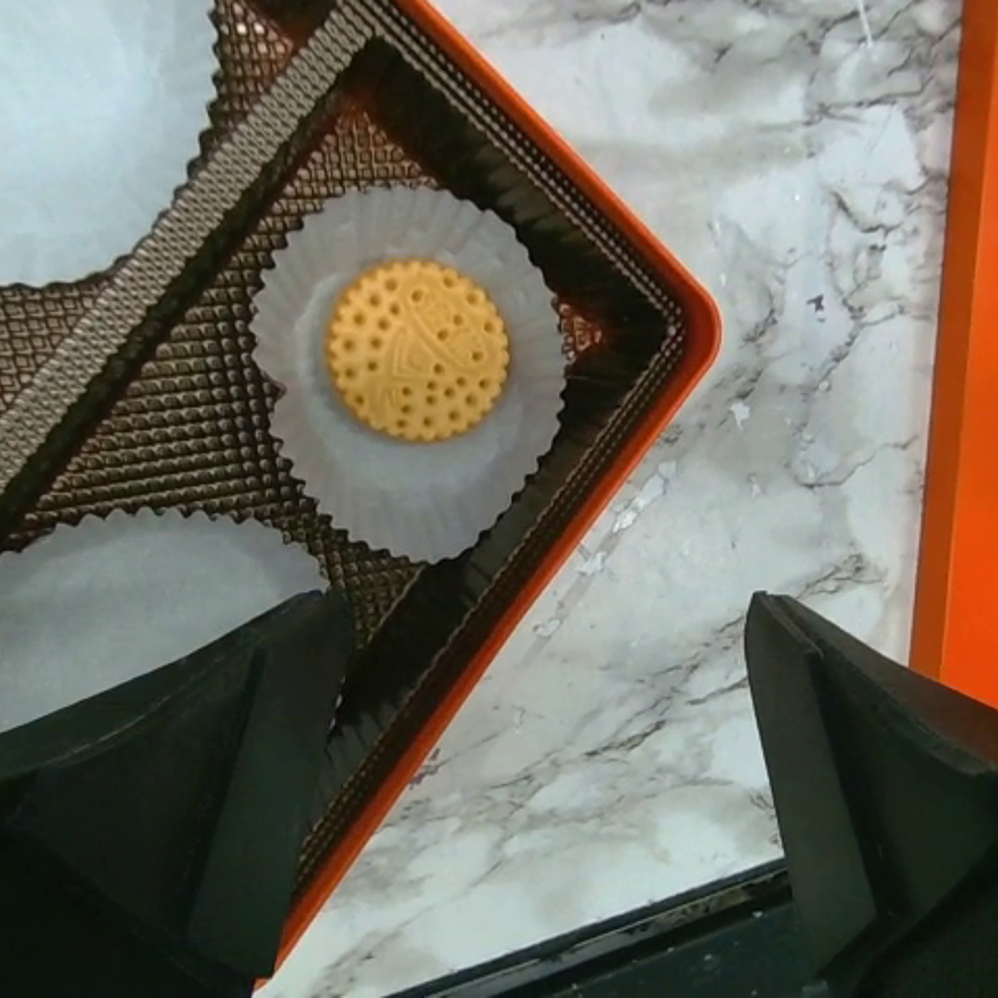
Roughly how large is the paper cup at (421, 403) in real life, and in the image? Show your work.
Actual span ≈ 9.3 cm
Edges: (373, 192), (456, 553)
Span in pixels = √((456 − 373)² + (553 − 192)²) = 370 px
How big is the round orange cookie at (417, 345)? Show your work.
Actual span ≈ 4.6 cm
Edges: (417, 260), (417, 441)
Span in pixels = 441 − 260 = 181 px
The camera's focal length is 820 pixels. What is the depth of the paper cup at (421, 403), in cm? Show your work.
Distance from the camera = focal length × actual span / span in pixels = 820 × 9.3 / 370 = 20.6 cm
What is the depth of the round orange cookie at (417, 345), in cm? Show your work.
Distance from the camera = focal length × actual span / span in pixels = 820 × 4.6 / 181 = 20.8 cm
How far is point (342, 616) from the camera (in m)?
0.153
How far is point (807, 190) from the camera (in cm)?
26.8
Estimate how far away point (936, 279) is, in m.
0.296
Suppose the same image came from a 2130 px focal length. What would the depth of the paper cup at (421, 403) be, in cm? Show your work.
Distance from the camera = focal length × actual span / span in pixels = 2130 × 9.3 / 370 = 53.5 cm
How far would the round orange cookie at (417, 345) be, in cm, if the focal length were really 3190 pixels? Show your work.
Distance from the camera = focal length × actual span / span in pixels = 3190 × 4.6 / 181 = 81.1 cm
